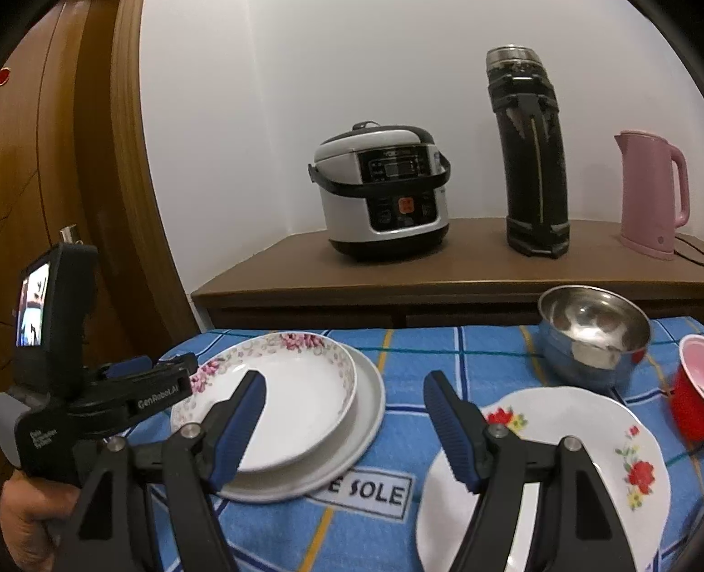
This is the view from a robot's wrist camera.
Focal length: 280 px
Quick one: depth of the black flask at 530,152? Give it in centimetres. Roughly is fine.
Roughly 28 cm
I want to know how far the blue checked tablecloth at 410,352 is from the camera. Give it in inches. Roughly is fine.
Roughly 11 in
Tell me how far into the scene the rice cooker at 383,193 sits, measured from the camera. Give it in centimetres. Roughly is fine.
Roughly 37 cm
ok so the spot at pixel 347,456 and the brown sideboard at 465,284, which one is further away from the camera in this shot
The brown sideboard at 465,284
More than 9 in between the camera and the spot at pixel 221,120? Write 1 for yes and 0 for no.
1
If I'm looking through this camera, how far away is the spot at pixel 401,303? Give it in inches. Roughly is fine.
Roughly 14 in
